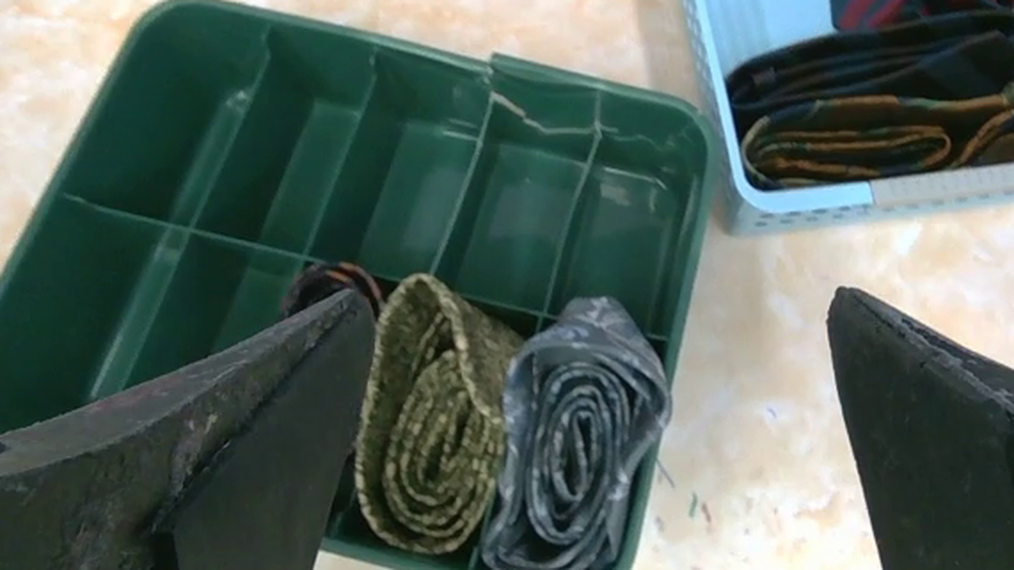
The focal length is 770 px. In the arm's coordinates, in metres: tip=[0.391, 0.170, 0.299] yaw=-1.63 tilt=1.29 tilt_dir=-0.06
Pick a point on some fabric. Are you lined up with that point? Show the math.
Fabric: at (585, 387)
Going straight down, the gripper lands at: (604, 443)
Error right in the picture ≈ -0.009 m
Error up in the picture ≈ 0.024 m
Picture right, in the arm's axes = (cos(yaw), sin(yaw)) = (cos(-1.63), sin(-1.63)) = (-0.059, -0.998)
Picture up, in the arm's axes = (-sin(yaw), cos(yaw)) = (0.998, -0.059)
Move = error right × picture right + error up × picture up = -0.009 × (-0.059, -0.998) + 0.024 × (0.998, -0.059) = (0.024, 0.008) m
New position = tip + move = (0.391, 0.170) + (0.024, 0.008) = (0.415, 0.178) m
Length of the move = √(0.024² + 0.008²) = 0.025 m
Lined up (within 0.02 m)? 0.025 ≥ 0.02, so no
